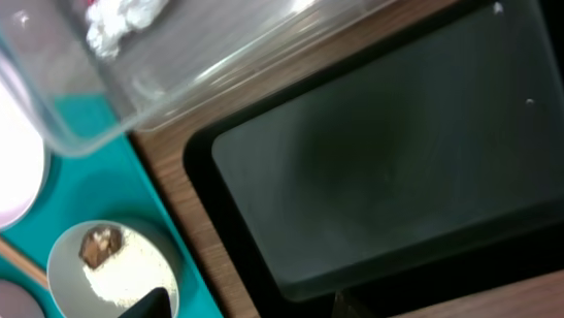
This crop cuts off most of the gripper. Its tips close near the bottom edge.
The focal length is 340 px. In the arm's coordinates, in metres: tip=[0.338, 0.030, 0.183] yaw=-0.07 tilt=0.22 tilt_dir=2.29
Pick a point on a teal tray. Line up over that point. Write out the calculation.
Teal tray: at (98, 189)
Going straight down, the gripper lands at: (288, 166)
Offset right in the image: about -0.175 m
Offset up in the image: about -0.029 m
Image right, in the arm's axes = (cos(yaw), sin(yaw)) = (cos(-0.07), sin(-0.07)) = (0.998, -0.070)
Image up, in the arm's axes = (-sin(yaw), cos(yaw)) = (0.070, 0.998)
Move = offset right * image right + offset up * image up = -0.175 * (0.998, -0.070) + (-0.029) * (0.070, 0.998) = (-0.177, -0.017) m
Goal = tip + move = (0.338, 0.030) + (-0.177, -0.017) = (0.161, 0.013) m
Length of the move = sqrt((-0.177)^2 + (-0.017)^2) = 0.178 m
Lined up already (within 0.02 m)? 0.178 >= 0.02, so no
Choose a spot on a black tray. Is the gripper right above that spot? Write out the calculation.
Black tray: at (519, 244)
Going straight down, the gripper lands at: (288, 166)
Offset right in the image: about 0.177 m
Offset up in the image: about -0.050 m
Image right, in the arm's axes = (cos(yaw), sin(yaw)) = (cos(-0.07), sin(-0.07)) = (0.998, -0.070)
Image up, in the arm's axes = (-sin(yaw), cos(yaw)) = (0.070, 0.998)
Move = offset right * image right + offset up * image up = 0.177 * (0.998, -0.070) + (-0.050) * (0.070, 0.998) = (0.173, -0.062) m
Goal = tip + move = (0.338, 0.030) + (0.173, -0.062) = (0.511, -0.032) m
Length of the move = sqrt(0.173^2 + (-0.062)^2) = 0.184 m
Lined up (within 0.02 m)? 0.184 >= 0.02, so no
